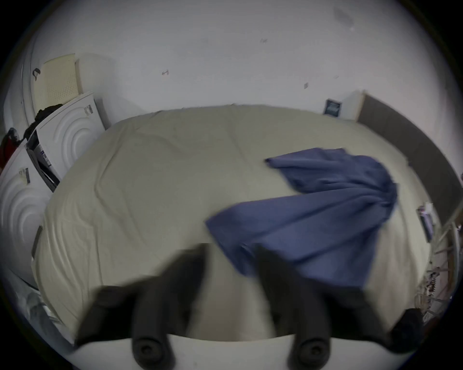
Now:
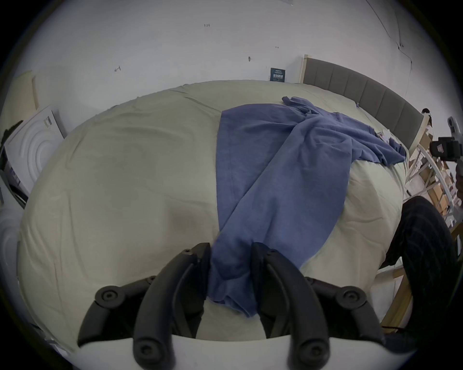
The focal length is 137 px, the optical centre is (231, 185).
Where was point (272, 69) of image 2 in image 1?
[327, 101]
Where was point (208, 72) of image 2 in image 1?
[261, 94]
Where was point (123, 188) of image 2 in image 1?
[149, 275]
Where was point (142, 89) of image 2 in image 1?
[188, 99]
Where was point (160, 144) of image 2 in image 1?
[189, 228]
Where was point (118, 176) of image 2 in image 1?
[143, 254]
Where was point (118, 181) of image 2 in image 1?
[143, 262]
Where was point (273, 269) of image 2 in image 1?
on the gripper
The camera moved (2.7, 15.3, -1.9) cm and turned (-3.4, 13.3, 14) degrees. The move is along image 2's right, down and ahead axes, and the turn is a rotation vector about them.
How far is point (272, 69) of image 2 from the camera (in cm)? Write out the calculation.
Match in image 1: (327, 101)
Lens distortion: too large to triangulate
Depth by eye: about 90.4 cm
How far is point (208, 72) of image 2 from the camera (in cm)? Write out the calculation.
Match in image 1: (261, 94)
Lens distortion: too large to triangulate
Depth by eye: about 77.3 cm
